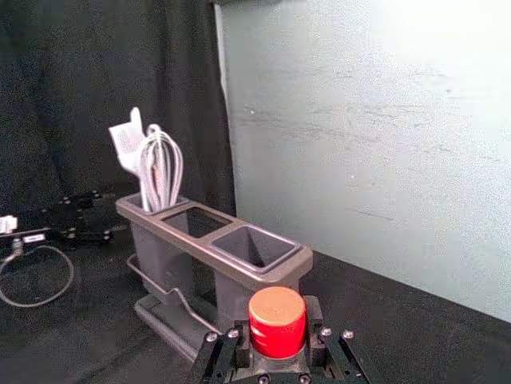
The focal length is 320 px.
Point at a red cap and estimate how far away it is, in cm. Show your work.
Location: (277, 314)
Edges: (250, 322), (306, 322)
Apparent size = 306 - 250 = 56 px
True size ≈ 2.5 cm
Distance = focal length · true size / apparent size = 320 · 2.5 / 56 = 14.3 cm
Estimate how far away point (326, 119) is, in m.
0.782
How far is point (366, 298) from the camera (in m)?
0.438
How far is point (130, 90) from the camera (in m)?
0.840
